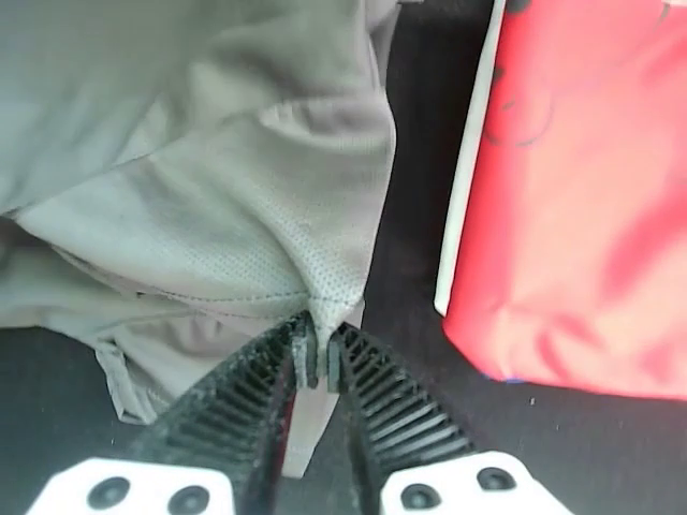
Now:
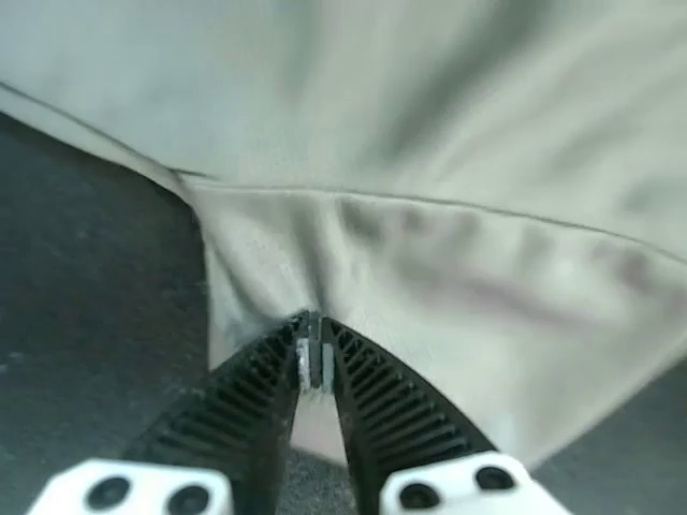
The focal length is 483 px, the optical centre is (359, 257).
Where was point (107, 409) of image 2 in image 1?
[24, 423]
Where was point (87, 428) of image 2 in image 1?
[14, 441]
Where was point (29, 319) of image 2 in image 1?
out of view
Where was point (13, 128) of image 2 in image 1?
out of view
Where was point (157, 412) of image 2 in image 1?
[55, 418]
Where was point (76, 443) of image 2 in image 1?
[9, 454]
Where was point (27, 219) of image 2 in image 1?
out of view
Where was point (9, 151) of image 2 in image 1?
out of view
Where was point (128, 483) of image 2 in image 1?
on the gripper
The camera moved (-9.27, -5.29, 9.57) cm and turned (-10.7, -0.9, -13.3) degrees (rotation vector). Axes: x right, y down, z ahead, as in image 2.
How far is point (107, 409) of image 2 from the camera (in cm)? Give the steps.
Same point in image 1: (24, 423)
Lens distortion: small
Corrected for the turn = (24, 423) rotated by (10.7, 0.9, 13.3) degrees = (27, 251)
Parallax in y = 251 − 409 = -158 px
Pixels from centre = 251 − 257 = -6 px
Depth = (focal length × move down − pixels from centre × move ahead) ÷ parallax = (483 × (-5.29) − (-6) × 9.57) ÷ (-158) = (-2555.07 − (-57.42)) ÷ (-158) = -2497.65 ÷ (-158) = 15.8 cm
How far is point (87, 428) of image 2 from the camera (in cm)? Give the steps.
Same point in image 1: (14, 441)
Lens distortion: small
Corrected for the turn = (14, 441) rotated by (10.7, 0.9, 13.3) degrees = (16, 265)
Parallax in y = 265 − 428 = -163 px
Pixels from centre = 265 − 257 = 8 px
Depth = (focal length × move down − pixels from centre × move ahead) ÷ parallax = (483 × (-5.29) − 8 × 9.57) ÷ (-163) = (-2555.07 − 76.56) ÷ (-163) = -2631.63 ÷ (-163) = 16.1 cm
